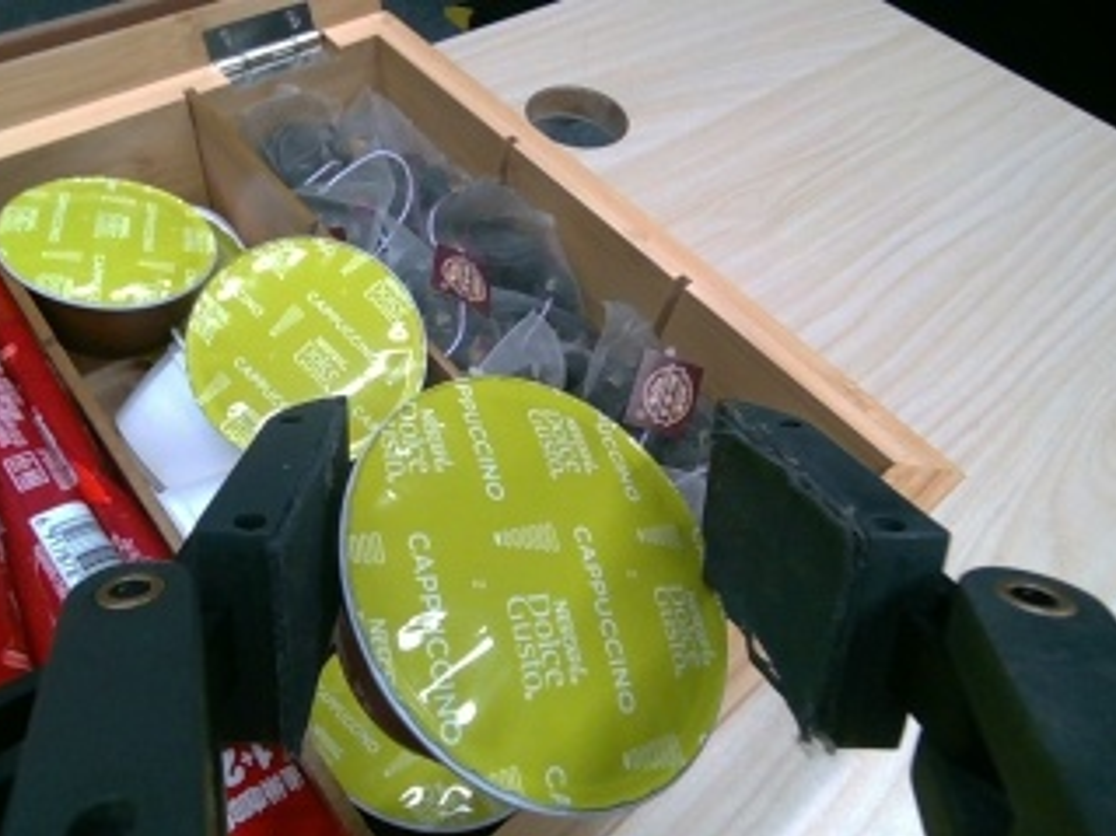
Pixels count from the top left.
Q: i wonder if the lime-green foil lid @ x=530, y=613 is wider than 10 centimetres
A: No.
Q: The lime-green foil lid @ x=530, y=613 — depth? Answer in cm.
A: 8.8 centimetres.
